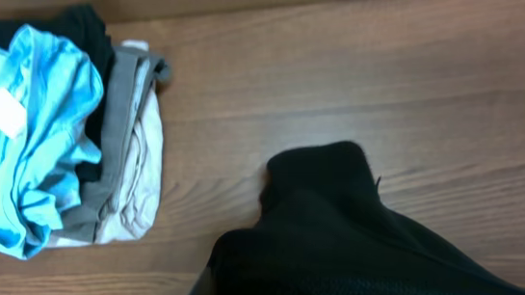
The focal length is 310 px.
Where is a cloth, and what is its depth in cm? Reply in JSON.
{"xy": [7, 198], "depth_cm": 27.9}
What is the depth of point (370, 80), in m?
0.44
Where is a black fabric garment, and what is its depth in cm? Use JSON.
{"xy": [77, 24], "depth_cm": 34.3}
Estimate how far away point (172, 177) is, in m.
0.45
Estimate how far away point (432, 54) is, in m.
0.44
